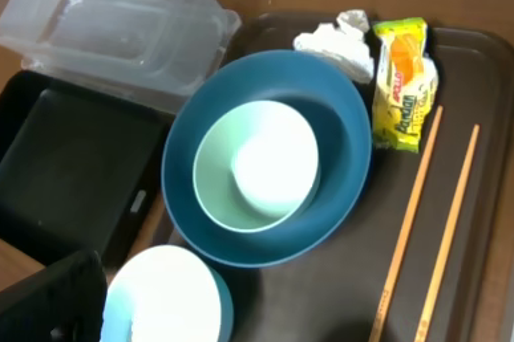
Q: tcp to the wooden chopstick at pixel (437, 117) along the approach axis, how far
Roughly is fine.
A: 28 centimetres forward.
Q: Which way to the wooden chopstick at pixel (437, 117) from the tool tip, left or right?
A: Right for the wooden chopstick at pixel (437, 117).
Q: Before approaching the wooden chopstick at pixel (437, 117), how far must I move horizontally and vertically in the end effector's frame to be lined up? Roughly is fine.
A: The gripper should go 11 centimetres right and 8 centimetres down.
